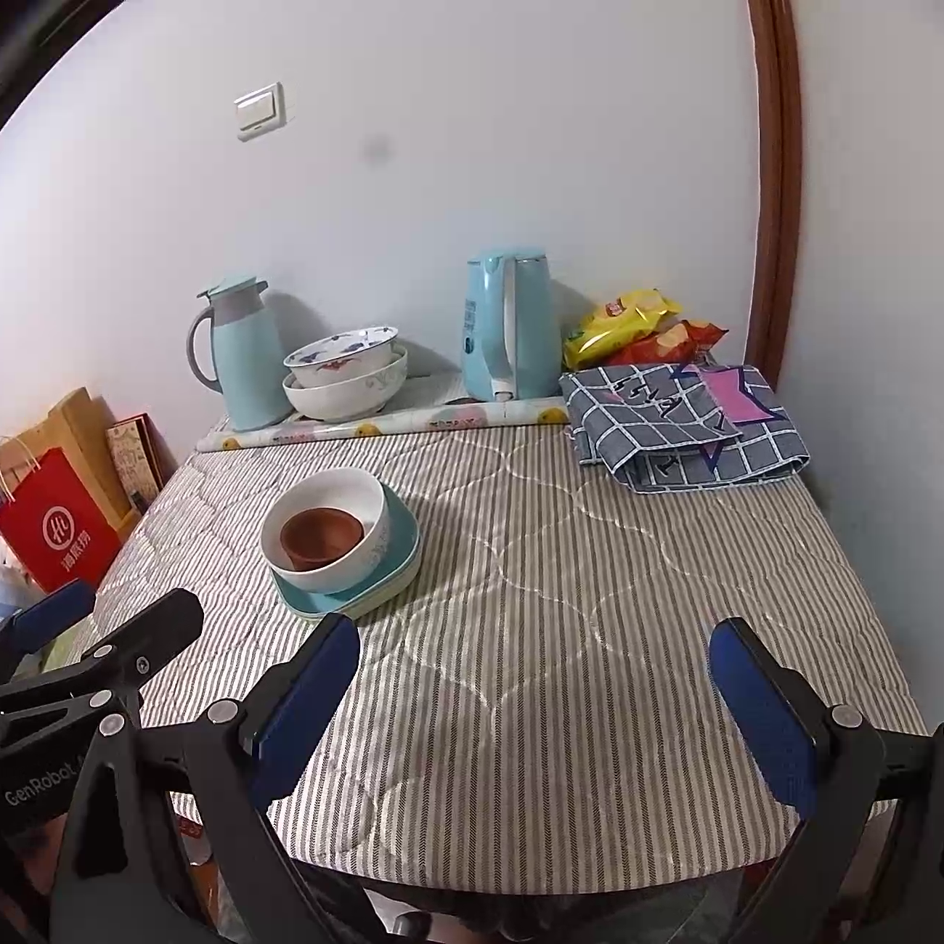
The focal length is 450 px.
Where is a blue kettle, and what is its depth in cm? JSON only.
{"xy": [496, 293], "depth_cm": 47.1}
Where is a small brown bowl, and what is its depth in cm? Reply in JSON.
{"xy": [318, 536], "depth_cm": 34.9}
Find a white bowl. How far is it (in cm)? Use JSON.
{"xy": [351, 489], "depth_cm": 38.4}
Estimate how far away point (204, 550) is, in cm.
42.2
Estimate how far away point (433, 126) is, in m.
0.474
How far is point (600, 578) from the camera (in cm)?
38.1
